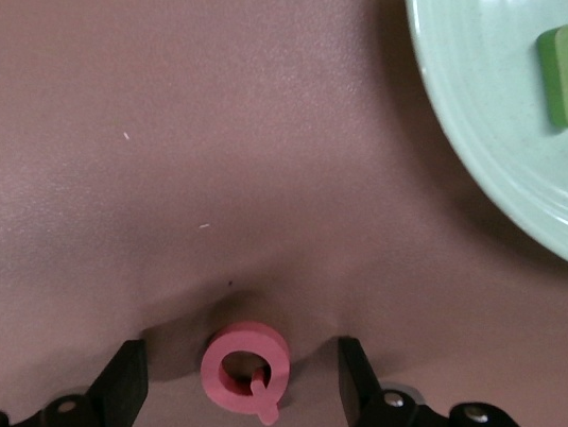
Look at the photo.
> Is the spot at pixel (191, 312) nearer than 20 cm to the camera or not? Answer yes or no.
Yes
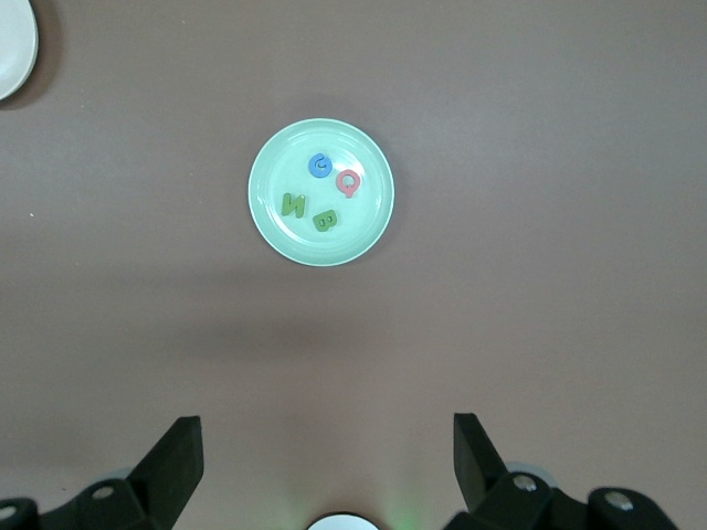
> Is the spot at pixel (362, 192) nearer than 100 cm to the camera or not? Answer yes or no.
Yes
